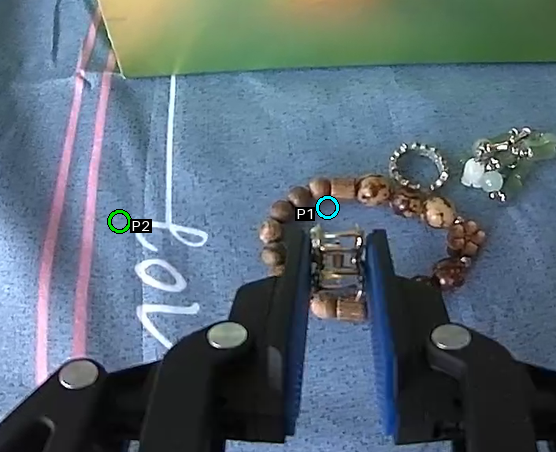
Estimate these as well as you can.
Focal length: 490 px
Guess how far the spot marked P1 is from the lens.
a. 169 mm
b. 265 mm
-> a
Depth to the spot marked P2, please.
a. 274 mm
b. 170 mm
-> b
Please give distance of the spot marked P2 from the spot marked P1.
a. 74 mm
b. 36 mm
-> a
